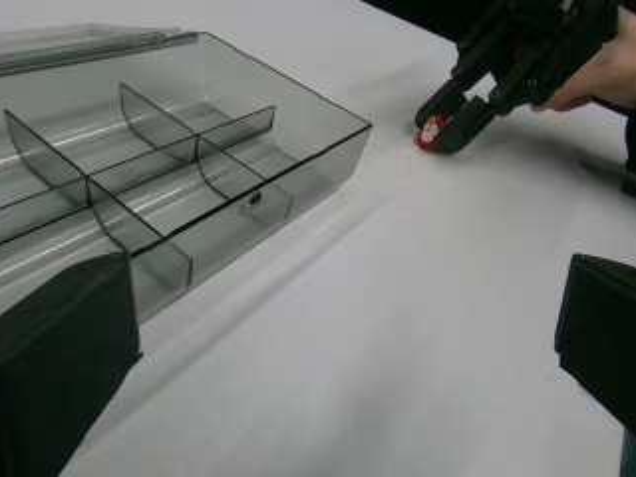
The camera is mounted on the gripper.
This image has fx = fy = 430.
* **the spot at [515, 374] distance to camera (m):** 0.19
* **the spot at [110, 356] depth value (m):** 0.07
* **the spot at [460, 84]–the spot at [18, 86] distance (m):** 0.28
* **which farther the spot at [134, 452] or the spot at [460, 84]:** spot at [460, 84]
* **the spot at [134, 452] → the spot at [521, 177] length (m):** 0.31
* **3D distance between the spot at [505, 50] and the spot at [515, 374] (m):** 0.24
